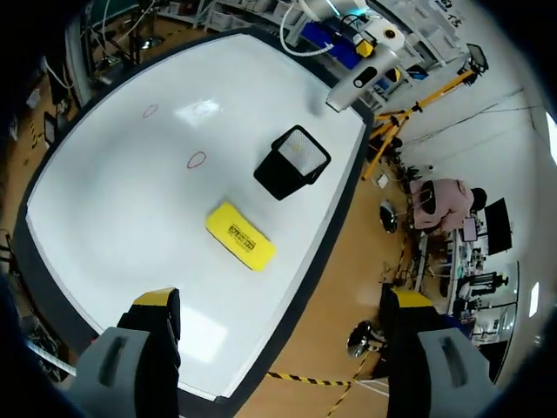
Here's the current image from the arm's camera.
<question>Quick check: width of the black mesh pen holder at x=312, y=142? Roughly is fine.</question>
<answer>75 millimeters</answer>
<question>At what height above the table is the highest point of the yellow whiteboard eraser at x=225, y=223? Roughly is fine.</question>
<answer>27 millimeters</answer>
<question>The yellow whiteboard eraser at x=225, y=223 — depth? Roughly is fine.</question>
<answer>258 millimeters</answer>
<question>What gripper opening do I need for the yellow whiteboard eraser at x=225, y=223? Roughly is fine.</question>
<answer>48 millimeters</answer>
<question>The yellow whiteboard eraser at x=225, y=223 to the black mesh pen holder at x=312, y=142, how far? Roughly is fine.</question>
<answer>182 millimeters</answer>
